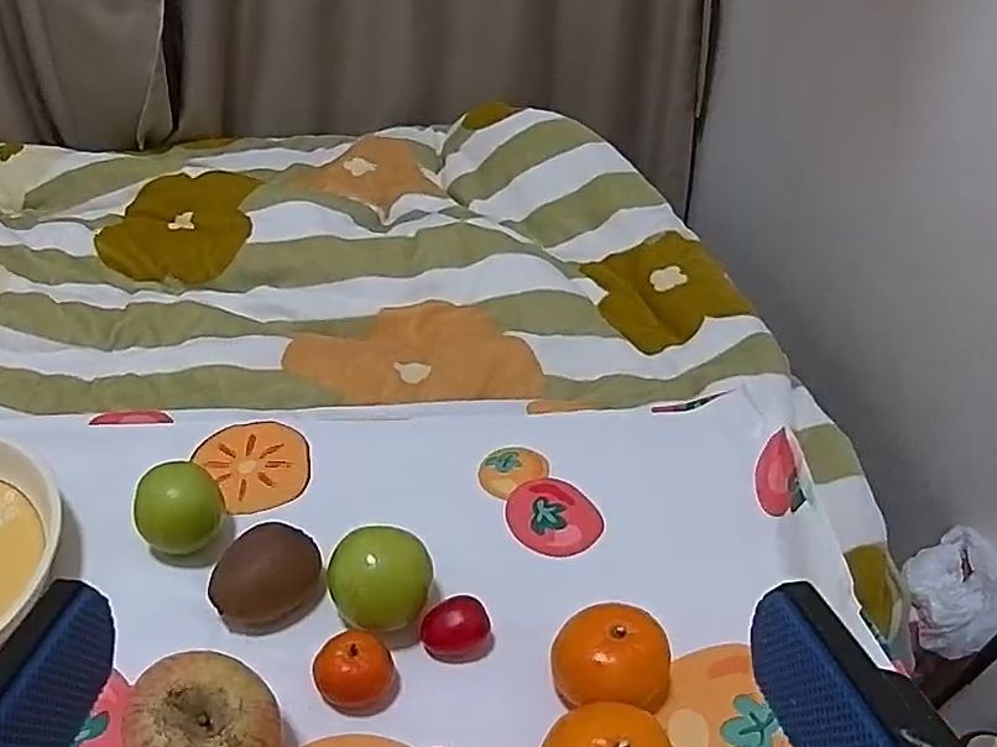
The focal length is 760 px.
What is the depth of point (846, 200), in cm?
98.8
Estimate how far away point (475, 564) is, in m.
0.427
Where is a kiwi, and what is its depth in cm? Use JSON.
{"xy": [266, 575], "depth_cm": 38.0}
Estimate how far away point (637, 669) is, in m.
0.329
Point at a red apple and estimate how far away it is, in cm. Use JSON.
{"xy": [201, 727], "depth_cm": 28.6}
